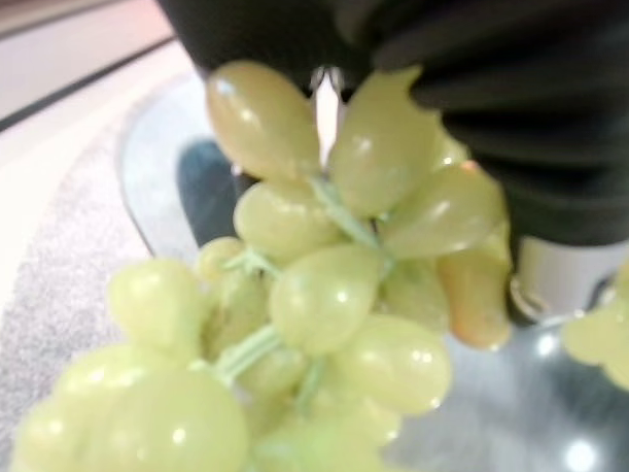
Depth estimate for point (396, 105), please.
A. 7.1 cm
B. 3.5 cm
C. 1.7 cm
A. 7.1 cm
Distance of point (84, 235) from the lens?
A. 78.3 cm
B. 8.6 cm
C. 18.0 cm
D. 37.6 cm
A. 78.3 cm
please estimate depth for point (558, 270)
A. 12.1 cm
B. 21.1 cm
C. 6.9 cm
C. 6.9 cm
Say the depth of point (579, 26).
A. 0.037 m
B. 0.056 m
A. 0.037 m
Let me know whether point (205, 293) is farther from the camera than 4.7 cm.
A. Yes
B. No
A. Yes
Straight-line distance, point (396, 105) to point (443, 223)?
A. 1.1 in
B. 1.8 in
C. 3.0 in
A. 1.1 in
